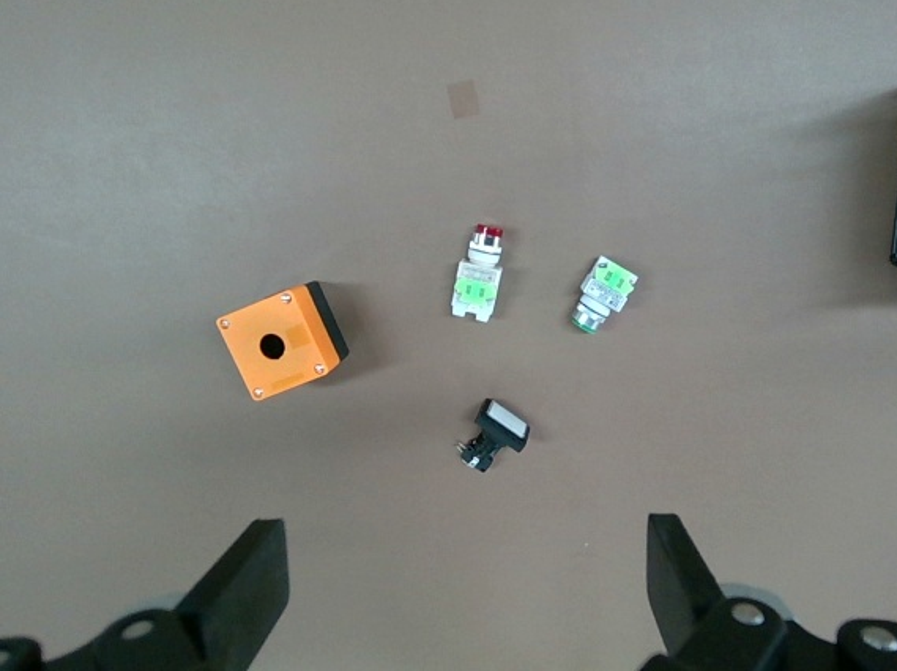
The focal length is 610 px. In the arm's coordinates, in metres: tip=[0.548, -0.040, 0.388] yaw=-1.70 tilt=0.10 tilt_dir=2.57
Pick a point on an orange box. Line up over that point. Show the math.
Orange box: at (286, 341)
Where the gripper would land: (516, 291)
Error right in the picture ≈ -0.188 m
Error up in the picture ≈ -0.027 m
Picture right, in the arm's axes = (cos(yaw), sin(yaw)) = (cos(-1.70), sin(-1.70)) = (-0.129, -0.992)
Picture up, in the arm's axes = (-sin(yaw), cos(yaw)) = (0.992, -0.129)
Move = error right × picture right + error up × picture up = -0.188 × (-0.129, -0.992) + (-0.027) × (0.992, -0.129) = (-0.003, 0.190) m
Target = tip + move = (0.548, -0.040) + (-0.003, 0.190) = (0.545, 0.150) m
Length of the move = √((-0.003)² + 0.190²) = 0.190 m
Lined up before moving (within 0.02 m)? 0.190 ≥ 0.02, so no
